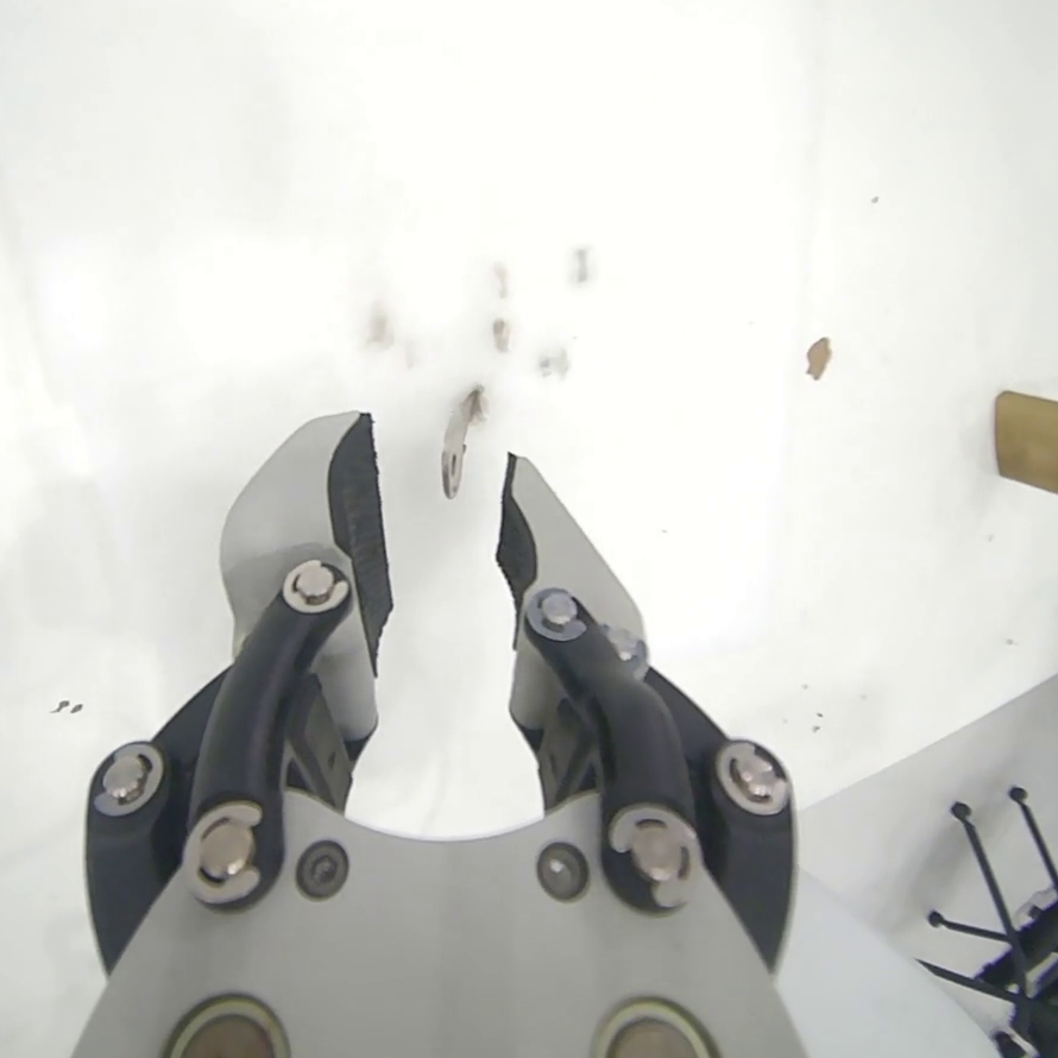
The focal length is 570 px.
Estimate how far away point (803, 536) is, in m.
0.22
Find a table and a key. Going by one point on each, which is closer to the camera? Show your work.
Table: pixel (95, 191), depth ≈ 11.2 cm
Key: pixel (458, 440), depth ≈ 15.6 cm
Depths: 11.2 < 15.6
Closer to the camera: table
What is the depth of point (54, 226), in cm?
11.2
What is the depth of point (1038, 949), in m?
1.74
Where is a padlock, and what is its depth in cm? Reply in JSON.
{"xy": [1043, 445], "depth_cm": 22.5}
